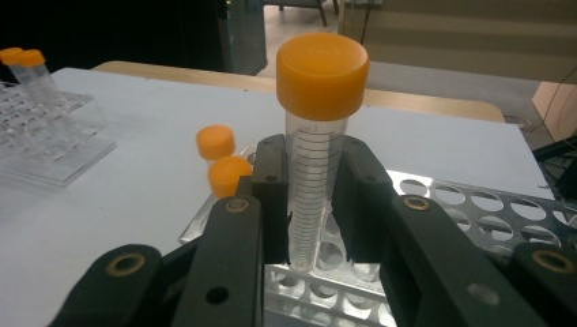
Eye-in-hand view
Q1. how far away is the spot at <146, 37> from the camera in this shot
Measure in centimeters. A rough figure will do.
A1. roughly 130cm

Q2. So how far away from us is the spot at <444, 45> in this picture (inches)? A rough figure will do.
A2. roughly 53in

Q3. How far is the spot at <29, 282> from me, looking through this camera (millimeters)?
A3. roughly 236mm

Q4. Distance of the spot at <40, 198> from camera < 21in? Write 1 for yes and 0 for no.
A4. 1

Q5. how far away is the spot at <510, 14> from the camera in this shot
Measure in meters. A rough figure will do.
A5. roughly 1.19m

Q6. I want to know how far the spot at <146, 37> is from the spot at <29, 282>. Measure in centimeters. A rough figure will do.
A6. roughly 132cm

